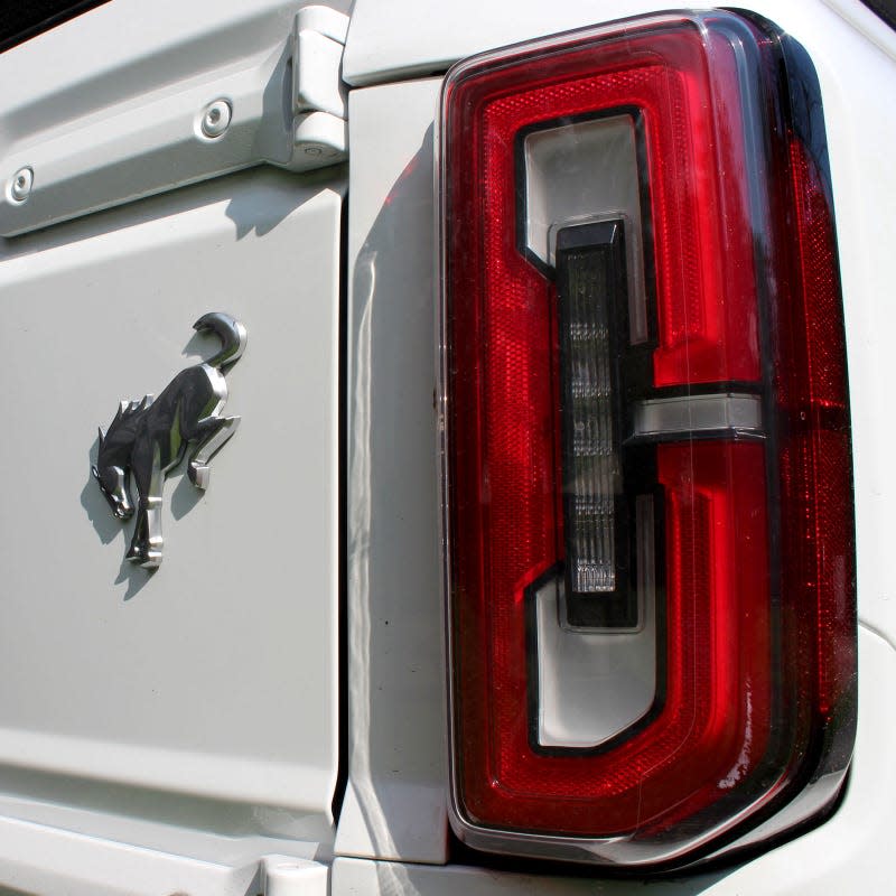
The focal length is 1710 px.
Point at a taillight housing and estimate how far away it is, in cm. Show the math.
Location: (642, 442)
Opposite edges: (642, 19), (655, 866)
Span in pixels = sqrt((655 - 642)**2 + (866 - 19)**2) = 847 px
True span ~ 34.0 cm
Depth = focal length * true span / span in pixels = 1710 * 34.0 / 847 = 68.6 cm
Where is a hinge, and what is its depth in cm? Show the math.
Location: (319, 86)
Opposite edges: (318, 7), (319, 166)
Span in pixels = sqrt((319 - 318)**2 + (166 - 7)**2) = 159 px
True span ~ 7.4 cm
Depth = focal length * true span / span in pixels = 1710 * 7.4 / 159 = 79.6 cm
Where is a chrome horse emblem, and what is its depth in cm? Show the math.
Location: (167, 439)
Opposite edges: (127, 556), (232, 318)
Span in pixels = sqrt((232 - 127)**2 + (556 - 318)**2) = 260 px
True span ~ 12.6 cm
Depth = focal length * true span / span in pixels = 1710 * 12.6 / 260 = 82.9 cm
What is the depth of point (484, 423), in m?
0.71
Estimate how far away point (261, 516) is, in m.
0.80
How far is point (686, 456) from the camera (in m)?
0.67
